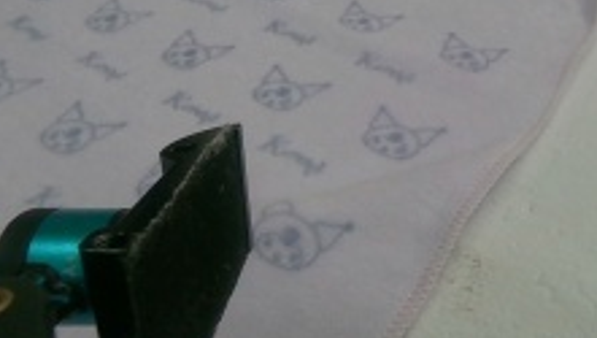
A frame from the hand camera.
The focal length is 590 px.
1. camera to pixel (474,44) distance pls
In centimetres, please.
25.3 cm
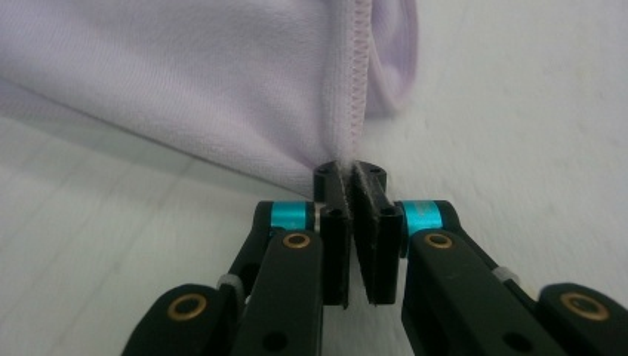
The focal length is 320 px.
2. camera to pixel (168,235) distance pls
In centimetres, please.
11.0 cm
